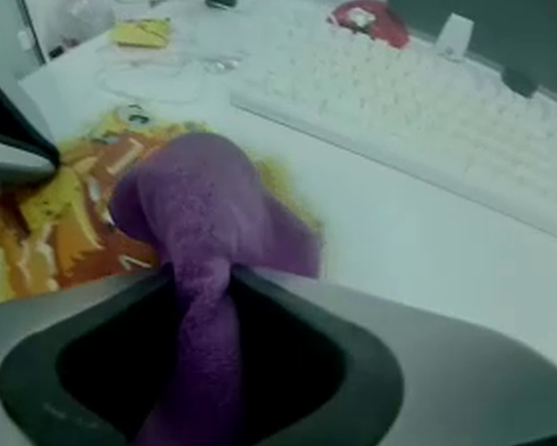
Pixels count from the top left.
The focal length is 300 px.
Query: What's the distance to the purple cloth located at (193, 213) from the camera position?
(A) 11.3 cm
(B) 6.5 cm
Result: (A)
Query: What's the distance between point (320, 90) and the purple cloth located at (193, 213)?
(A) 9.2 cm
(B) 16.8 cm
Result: (B)
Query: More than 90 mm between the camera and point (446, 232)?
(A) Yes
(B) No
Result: (A)
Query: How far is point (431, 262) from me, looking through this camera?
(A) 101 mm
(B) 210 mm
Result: (B)
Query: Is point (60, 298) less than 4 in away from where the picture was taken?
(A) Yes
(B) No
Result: (A)
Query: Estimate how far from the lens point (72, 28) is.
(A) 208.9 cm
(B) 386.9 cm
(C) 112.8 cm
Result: (C)
